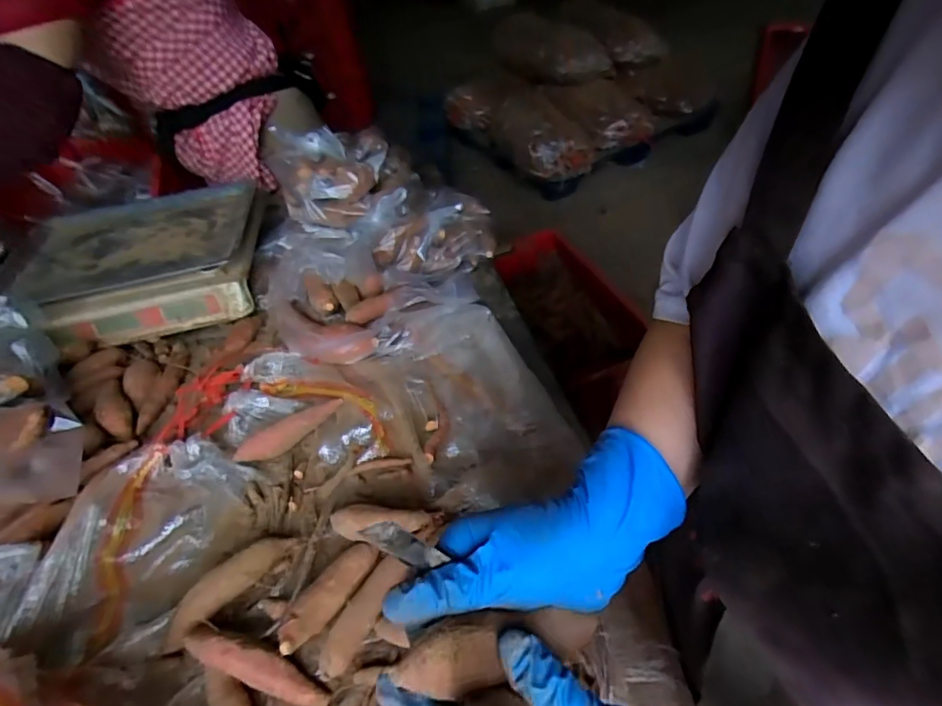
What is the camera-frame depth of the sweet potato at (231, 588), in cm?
43.6
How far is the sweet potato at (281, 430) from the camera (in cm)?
55.9
